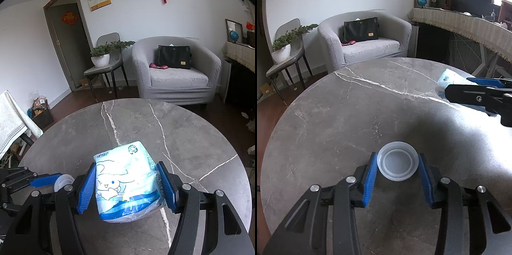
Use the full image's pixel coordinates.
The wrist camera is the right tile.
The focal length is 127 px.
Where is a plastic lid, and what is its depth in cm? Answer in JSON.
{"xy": [397, 163], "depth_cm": 11.7}
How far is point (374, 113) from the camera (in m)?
0.166
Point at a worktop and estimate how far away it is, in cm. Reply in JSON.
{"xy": [349, 115], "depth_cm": 16.3}
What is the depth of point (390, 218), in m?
0.090
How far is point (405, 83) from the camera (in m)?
0.213
